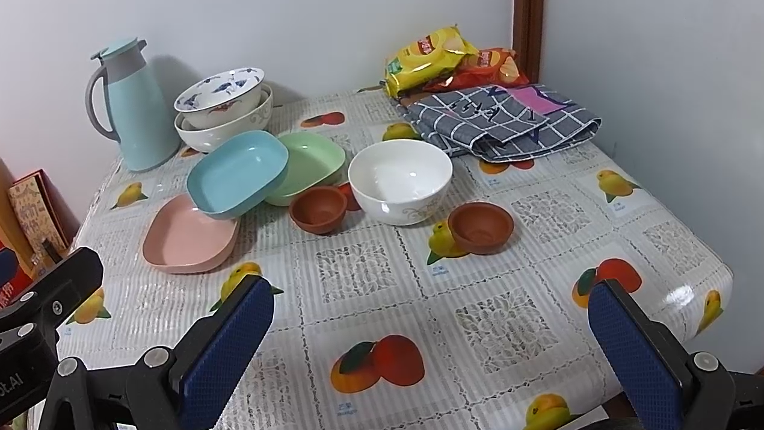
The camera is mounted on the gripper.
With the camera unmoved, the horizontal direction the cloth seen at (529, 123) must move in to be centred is left.
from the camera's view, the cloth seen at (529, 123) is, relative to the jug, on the right.
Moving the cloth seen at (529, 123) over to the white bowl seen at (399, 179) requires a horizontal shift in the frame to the left.
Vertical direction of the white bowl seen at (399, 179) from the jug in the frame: down
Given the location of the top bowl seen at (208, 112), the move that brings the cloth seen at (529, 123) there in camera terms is 51.2 centimetres left, 1.9 centimetres up and 5.1 centimetres back.
